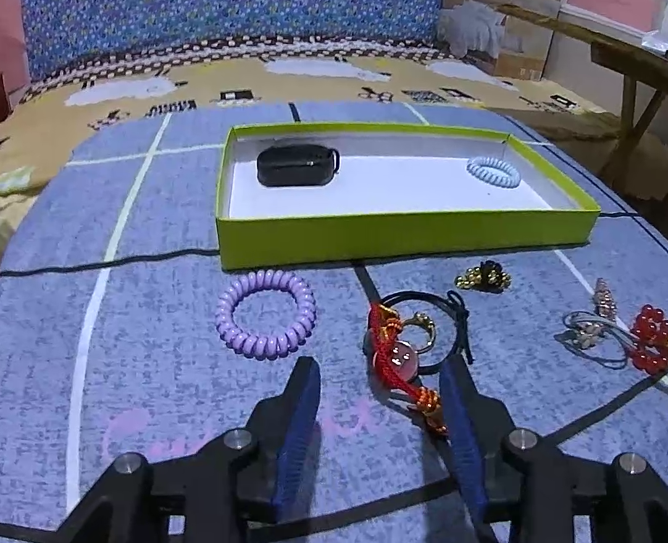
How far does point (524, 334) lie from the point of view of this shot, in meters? I'd estimate 0.190 meters.
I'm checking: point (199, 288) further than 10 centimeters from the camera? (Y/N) Y
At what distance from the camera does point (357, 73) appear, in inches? That's 36.4 inches.
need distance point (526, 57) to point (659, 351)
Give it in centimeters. About 142.3 centimeters, straight-line.
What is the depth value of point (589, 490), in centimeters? I'd say 5.7 centimeters.
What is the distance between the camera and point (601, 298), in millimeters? The depth is 205 millimeters.
